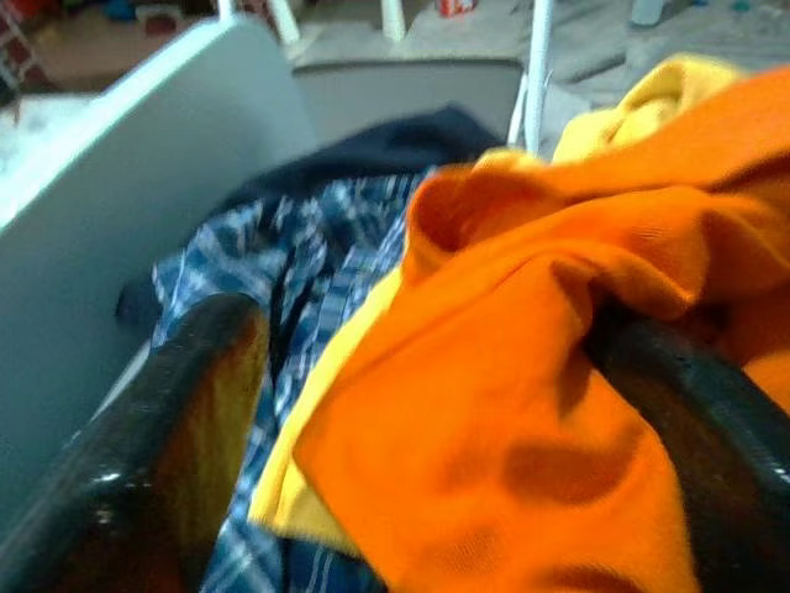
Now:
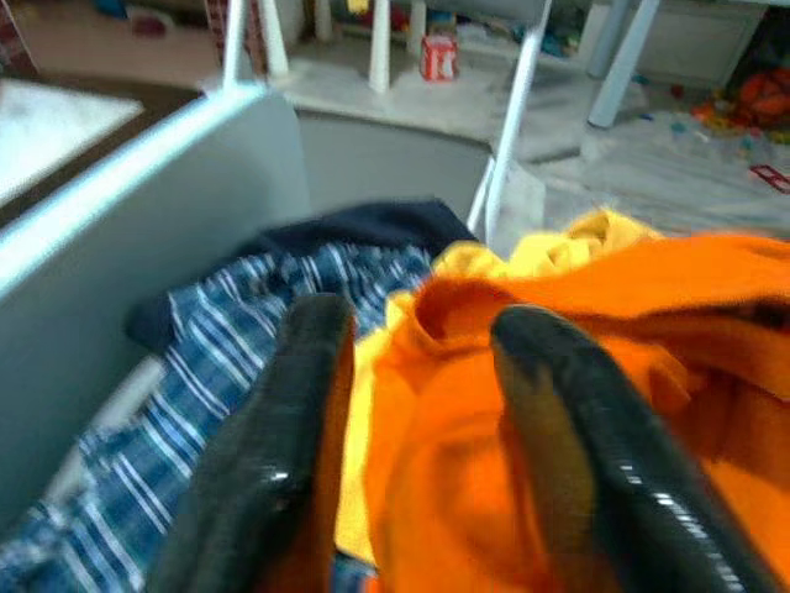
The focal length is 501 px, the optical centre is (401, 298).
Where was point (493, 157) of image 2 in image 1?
[525, 74]
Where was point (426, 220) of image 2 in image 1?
[446, 133]
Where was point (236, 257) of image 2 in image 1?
[222, 211]
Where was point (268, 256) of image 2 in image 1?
[258, 204]
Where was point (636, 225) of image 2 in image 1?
[723, 71]
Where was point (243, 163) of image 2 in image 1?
[227, 110]
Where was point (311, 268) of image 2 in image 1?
[313, 211]
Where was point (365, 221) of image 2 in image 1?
[375, 147]
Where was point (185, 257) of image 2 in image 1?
[176, 225]
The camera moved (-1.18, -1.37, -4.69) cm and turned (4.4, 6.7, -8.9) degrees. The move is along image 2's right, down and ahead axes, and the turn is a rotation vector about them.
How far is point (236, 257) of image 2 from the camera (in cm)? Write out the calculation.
In image 1: (222, 211)
Lens distortion: small
Without the rotation = (222, 211) rotated by (-4.4, -6.7, 8.9) degrees = (169, 215)
Shift in x = 169 - 236 = -67 px
Pixels from centre = 169 - 401 = -232 px
Depth = (focal length × move right - pixels from centre × move ahead) / shift = (501 × (-1.18) - (-232) × (-4.69)) / (-67) = (-591.18 - 1088.08) / (-67) = -1679.26 / (-67) = 25.1 cm
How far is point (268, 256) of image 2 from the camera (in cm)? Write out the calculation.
In image 1: (258, 204)
Lens distortion: small
Without the rotation = (258, 204) rotated by (-4.4, -6.7, 8.9) degrees = (209, 214)
Shift in x = 209 - 268 = -59 px
Pixels from centre = 209 - 401 = -192 px
Depth = (focal length × move right - pixels from centre × move ahead) / shift = (501 × (-1.18) - (-192) × (-4.69)) / (-59) = (-591.18 - 900.48) / (-59) = -1491.66 / (-59) = 25.3 cm
